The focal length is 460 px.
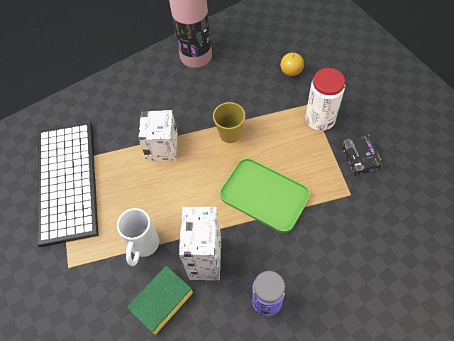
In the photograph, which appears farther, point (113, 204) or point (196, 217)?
point (113, 204)

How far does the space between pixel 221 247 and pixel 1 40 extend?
2058 mm

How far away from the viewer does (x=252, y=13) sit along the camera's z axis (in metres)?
1.329

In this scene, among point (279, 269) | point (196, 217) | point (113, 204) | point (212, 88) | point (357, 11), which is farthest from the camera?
point (357, 11)

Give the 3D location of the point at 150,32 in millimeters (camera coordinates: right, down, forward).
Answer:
(-401, -726, 2439)

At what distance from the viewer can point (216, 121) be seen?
109.0 cm

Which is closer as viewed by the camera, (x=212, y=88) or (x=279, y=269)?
(x=279, y=269)

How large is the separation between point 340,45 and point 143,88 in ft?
1.778

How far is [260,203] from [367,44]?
0.558 meters

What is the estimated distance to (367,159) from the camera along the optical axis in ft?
3.464

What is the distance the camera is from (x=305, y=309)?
93.1 cm

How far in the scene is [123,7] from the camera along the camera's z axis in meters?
2.535

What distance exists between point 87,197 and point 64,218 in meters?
0.068

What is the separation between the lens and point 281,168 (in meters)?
1.083

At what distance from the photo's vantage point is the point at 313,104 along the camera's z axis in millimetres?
1052

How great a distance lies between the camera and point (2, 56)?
240.2 cm

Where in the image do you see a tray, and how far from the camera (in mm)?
(265, 195), 1049 mm

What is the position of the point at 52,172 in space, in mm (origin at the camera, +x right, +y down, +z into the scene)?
(-407, 6, 1083)
